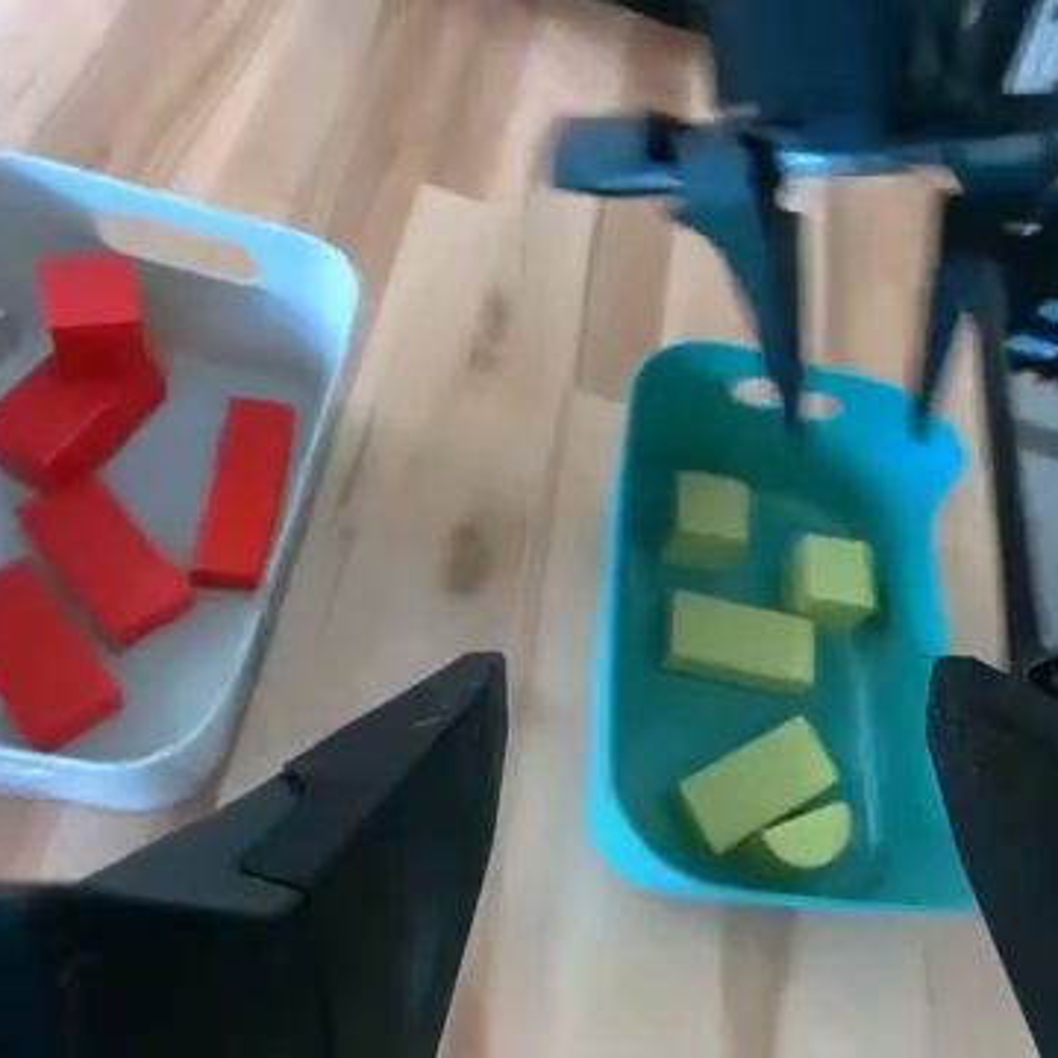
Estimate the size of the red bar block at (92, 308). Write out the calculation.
Actual size ≈ 3.9 cm
Edges: (85, 257), (101, 373)
Apparent size = √((101 - 85)² + (373 - 257)²) = 117 px
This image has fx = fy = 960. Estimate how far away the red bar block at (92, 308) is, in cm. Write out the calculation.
Distance = focal length × actual size / apparent size = 960 × 3.9 / 117 = 32.0 cm
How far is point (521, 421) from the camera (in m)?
0.423
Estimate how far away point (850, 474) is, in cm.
42.0
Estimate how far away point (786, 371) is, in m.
0.321
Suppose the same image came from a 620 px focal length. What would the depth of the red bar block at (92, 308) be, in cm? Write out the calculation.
Distance = focal length × actual size / apparent size = 620 × 3.9 / 117 = 20.7 cm
